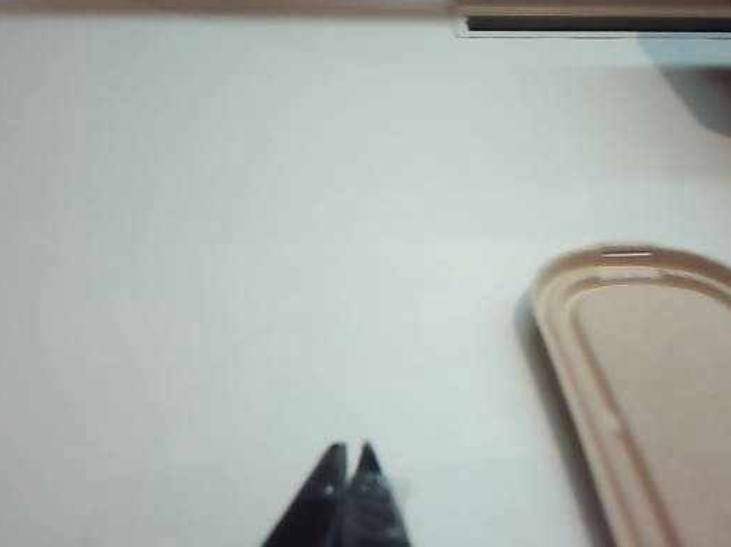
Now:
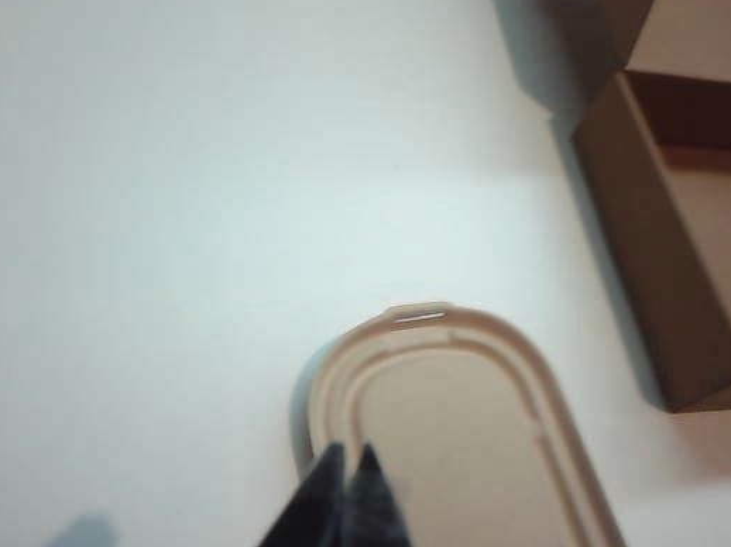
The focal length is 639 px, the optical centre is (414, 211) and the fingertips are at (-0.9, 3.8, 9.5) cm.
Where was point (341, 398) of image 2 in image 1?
[559, 305]
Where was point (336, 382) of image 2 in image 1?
[552, 295]
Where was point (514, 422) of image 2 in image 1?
out of view
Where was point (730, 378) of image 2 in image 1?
out of view
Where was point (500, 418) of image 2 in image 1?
[725, 333]
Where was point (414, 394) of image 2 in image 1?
[630, 310]
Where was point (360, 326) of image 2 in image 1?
[568, 252]
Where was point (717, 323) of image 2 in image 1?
out of view
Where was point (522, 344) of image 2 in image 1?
out of view
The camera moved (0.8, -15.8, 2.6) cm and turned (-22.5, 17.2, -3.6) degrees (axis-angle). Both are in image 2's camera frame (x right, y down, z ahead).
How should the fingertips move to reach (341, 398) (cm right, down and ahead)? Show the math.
Match in image 1: (559, 305)
Lens distortion: small
Without the rotation = (559, 305) rotated by (22.5, -17.2, 3.6) degrees = (365, 52)
Parallax in y = 52 - 398 = -346 px
Pixels from centre = 52 - 211 = -159 px
Depth = (focal length * move down - pixels from centre * move ahead) / parallax = (639 * (-15.8) - (-159) * 2.6) / (-346) = (-10096.2 - (-413.4)) / (-346) = -9682.8 / (-346) = 28.0 cm
Right of the camera = (x - centre x) * depth / focal length = (341 - 414) * 28.0 / 639 = -3.2 cm
Down from the camera = (y - centre y) * depth / focal length = (398 - 211) * 28.0 / 639 = 8.2 cm
From the fingertips = (right, down, depth) - fingertips = (-3.2, 8.2, 28.0) - (-0.9, 3.8, 9.5) = (-2.3, 4.4, 18.5) cm
Would closing now pinch that exact spot? no
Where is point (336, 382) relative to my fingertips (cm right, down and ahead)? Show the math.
Match in image 1: (552, 295)
Lens distortion: small
Without the rotation = (552, 295) rotated by (22.5, -17.2, 3.6) degrees = (359, 41)
Parallax in y = 41 - 382 = -341 px
Pixels from centre = 41 - 211 = -170 px
Depth = (focal length * move down - pixels from centre * move ahead) / parallax = (639 * (-15.8) - (-170) * 2.6) / (-341) = (-10096.2 - (-442)) / (-341) = -9654.2 / (-341) = 28.3 cm
Right of the camera = (x - centre x) * depth / focal length = (336 - 414) * 28.3 / 639 = -3.5 cm
Down from the camera = (y - centre y) * depth / focal length = (382 - 211) * 28.3 / 639 = 7.6 cm
From the fingertips = (right, down, depth) - fingertips = (-3.5, 7.6, 28.3) - (-0.9, 3.8, 9.5) = (-2.6, 3.8, 18.8) cm
Would closing now pinch that exact spot? no
